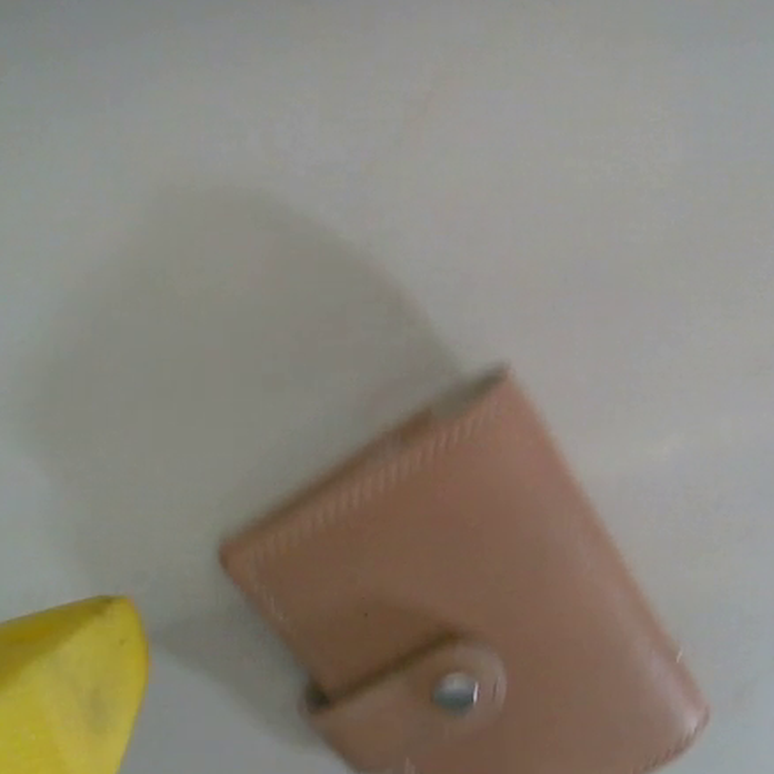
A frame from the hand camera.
Homework: in the wrist camera image, how far above or below the gripper axis is the snap located at [456, 693]? [cm] down 5.9
To get my fingers lined up with the snap located at [456, 693], which way and how far do I move sideways? [cm] left 0.3
what's the forward distance to the holder located at [469, 594] from the fingertips along the tool axis
[cm] Digits only. 4.9
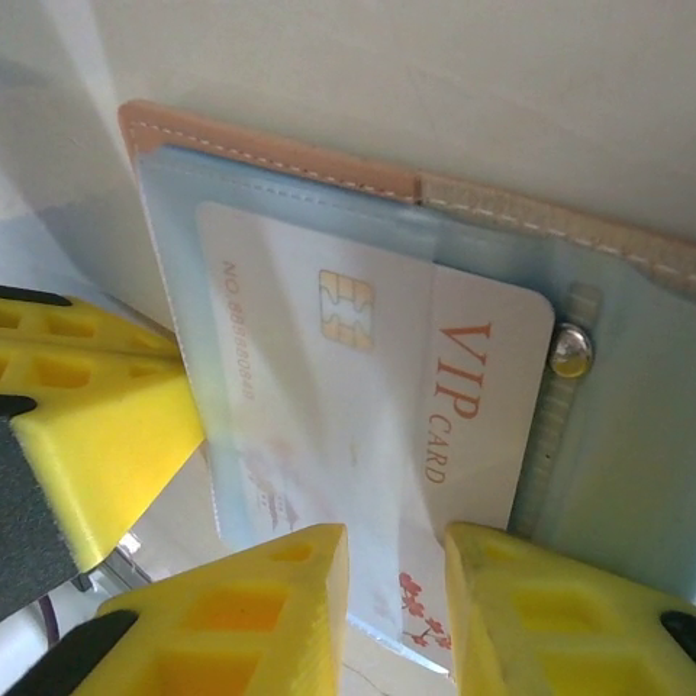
Homework: in the wrist camera image, how far above or below the gripper axis is the metal snap located at [569, 348]? [cm] up 4.3
To get my fingers lined up with the metal snap located at [569, 348], which way and how far do I move sideways? [cm] right 1.9
what's the forward distance to the white credit card located at [366, 406] from the fingertips along the tool axis
[cm] Digits only. 0.6
